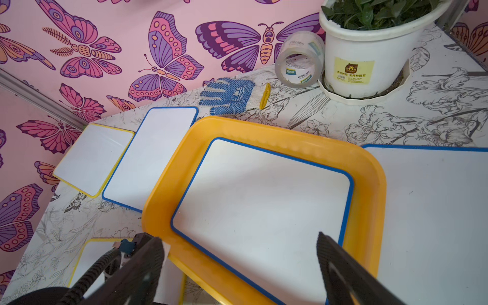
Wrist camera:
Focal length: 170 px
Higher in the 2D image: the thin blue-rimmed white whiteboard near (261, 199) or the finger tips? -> The thin blue-rimmed white whiteboard near (261, 199) is higher in the 2D image.
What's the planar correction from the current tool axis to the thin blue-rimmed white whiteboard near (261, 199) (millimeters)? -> Move the gripper 40 millimeters to the right and 139 millimeters down.
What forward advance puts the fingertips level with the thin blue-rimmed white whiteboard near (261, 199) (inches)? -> 7.6 inches or so.
